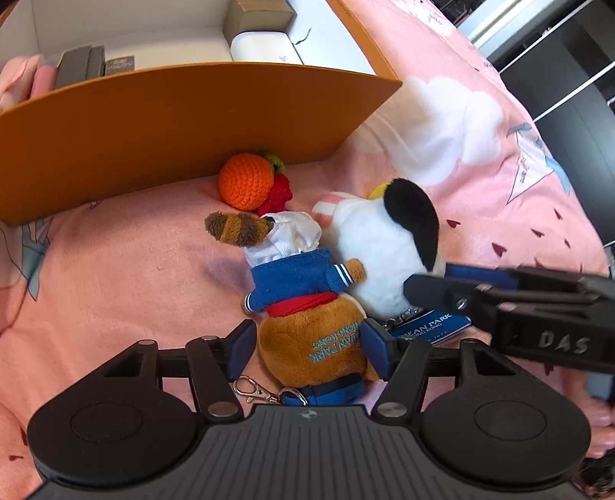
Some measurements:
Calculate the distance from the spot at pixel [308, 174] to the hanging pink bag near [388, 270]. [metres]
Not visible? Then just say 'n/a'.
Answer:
n/a
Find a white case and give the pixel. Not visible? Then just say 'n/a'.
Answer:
[265, 46]
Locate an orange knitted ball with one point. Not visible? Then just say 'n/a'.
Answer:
[246, 181]
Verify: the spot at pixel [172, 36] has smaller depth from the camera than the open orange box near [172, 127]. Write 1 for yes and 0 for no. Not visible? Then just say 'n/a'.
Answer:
0
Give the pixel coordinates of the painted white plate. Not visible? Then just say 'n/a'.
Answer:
n/a
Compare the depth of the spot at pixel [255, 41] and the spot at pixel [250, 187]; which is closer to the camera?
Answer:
the spot at pixel [250, 187]
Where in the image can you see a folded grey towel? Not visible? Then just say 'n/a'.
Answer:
n/a
